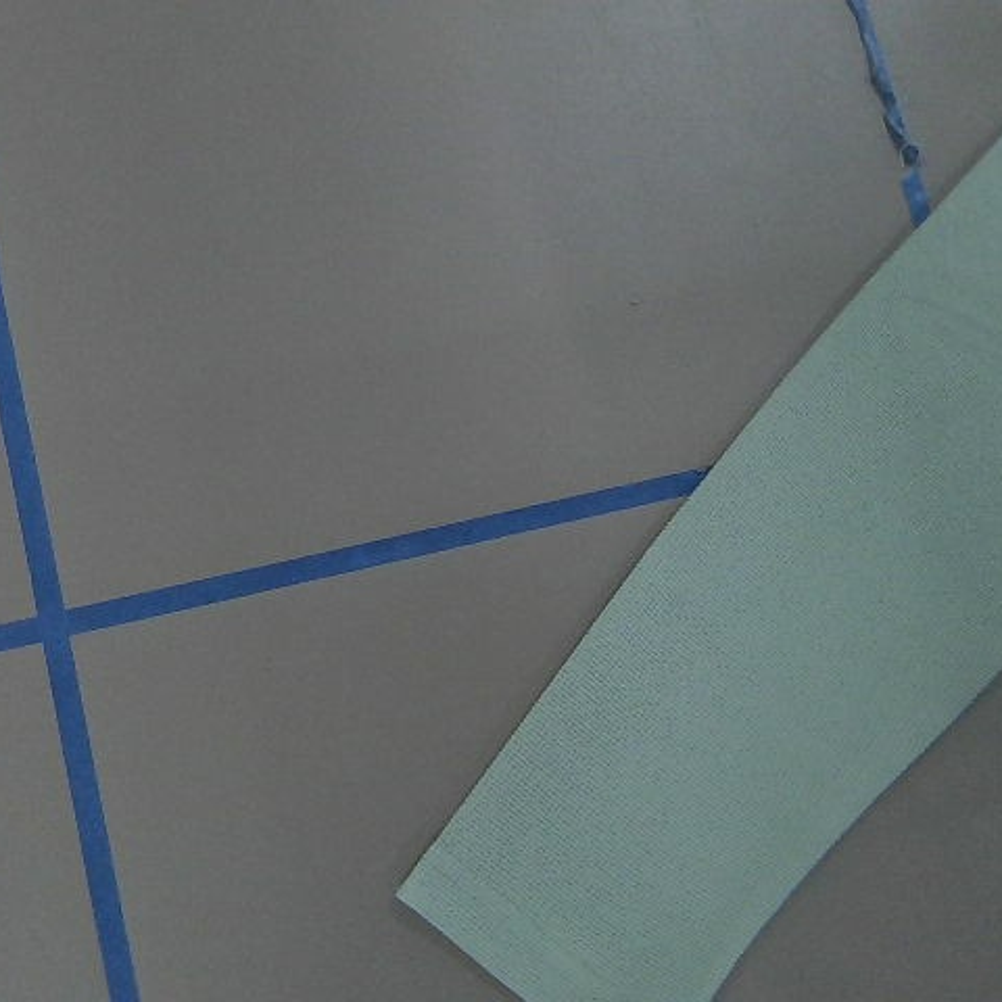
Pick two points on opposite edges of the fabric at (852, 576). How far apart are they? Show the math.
Physical span ≈ 14.6 cm
Edge pixels: (719, 466), (982, 685)
Span in pixels = sqrt((982 - 719)^2 + (685 - 466)^2) = 342 px
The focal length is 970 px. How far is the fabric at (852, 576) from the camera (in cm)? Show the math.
Depth = focal length * physical span / span in pixels = 970 * 14.6 / 342 = 41.4 cm
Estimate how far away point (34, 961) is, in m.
0.35
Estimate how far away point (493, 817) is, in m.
0.38
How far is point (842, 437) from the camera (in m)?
0.42
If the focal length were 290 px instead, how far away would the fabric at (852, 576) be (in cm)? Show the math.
Depth = focal length * physical span / span in pixels = 290 * 14.6 / 342 = 12.4 cm
